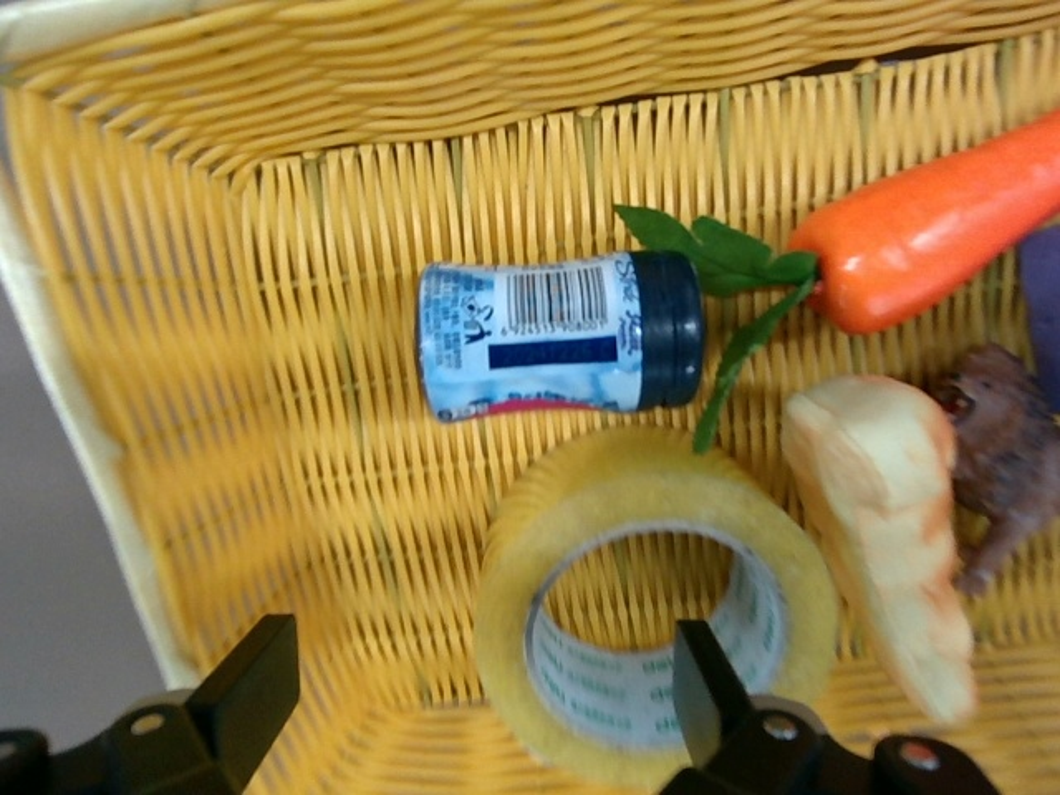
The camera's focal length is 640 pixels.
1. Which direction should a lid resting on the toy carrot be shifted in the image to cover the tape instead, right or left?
left
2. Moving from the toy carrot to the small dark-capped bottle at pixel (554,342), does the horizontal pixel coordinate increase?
no
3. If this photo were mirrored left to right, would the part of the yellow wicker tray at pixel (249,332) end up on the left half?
no
